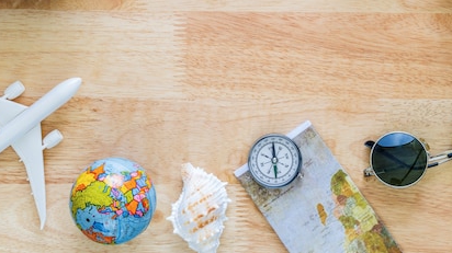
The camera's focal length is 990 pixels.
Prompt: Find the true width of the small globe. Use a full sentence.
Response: To grasp the small globe, the gripper must open about 69 mm.

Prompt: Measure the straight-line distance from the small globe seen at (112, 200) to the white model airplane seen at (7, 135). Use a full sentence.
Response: The small globe seen at (112, 200) and the white model airplane seen at (7, 135) sit about 117 mm from each other.

